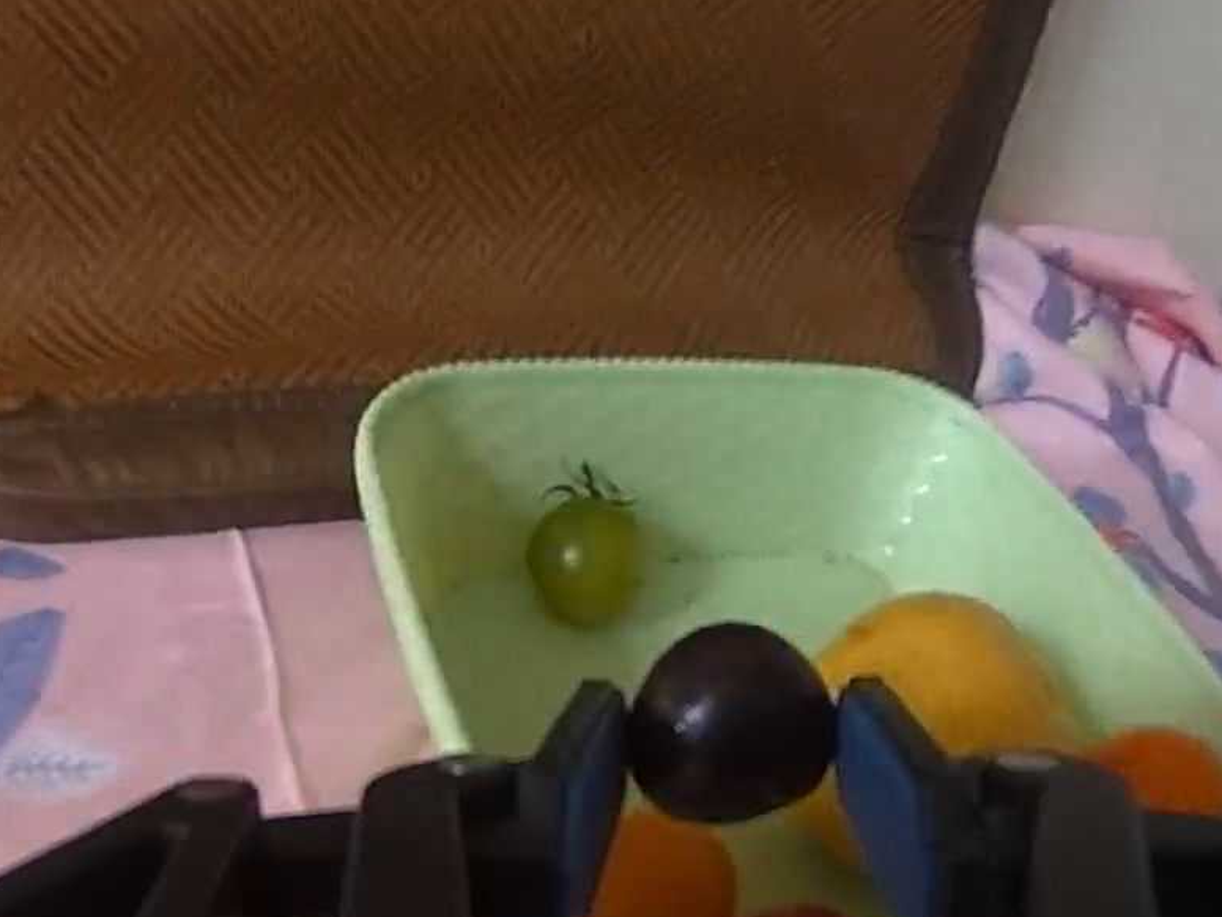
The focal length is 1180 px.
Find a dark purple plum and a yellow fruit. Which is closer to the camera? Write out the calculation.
Dark purple plum: at (731, 717), depth ≈ 14.3 cm
Yellow fruit: at (951, 678), depth ≈ 21.6 cm
Comparison: 14.3 < 21.6
Answer: dark purple plum
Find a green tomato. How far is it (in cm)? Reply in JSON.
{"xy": [581, 560], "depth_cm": 26.2}
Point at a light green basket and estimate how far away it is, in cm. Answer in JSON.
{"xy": [888, 434], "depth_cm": 31.8}
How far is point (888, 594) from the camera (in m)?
0.322
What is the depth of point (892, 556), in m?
0.325
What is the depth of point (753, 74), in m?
0.348
